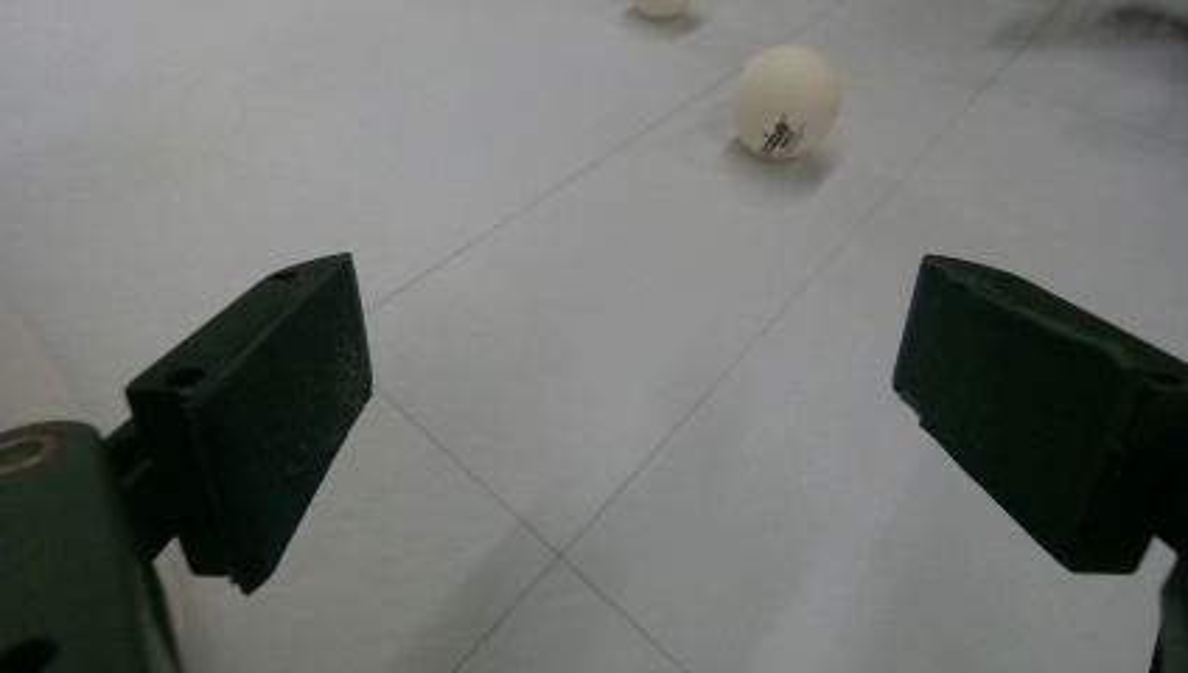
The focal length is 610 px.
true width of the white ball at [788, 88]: 36mm
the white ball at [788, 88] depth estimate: 212mm
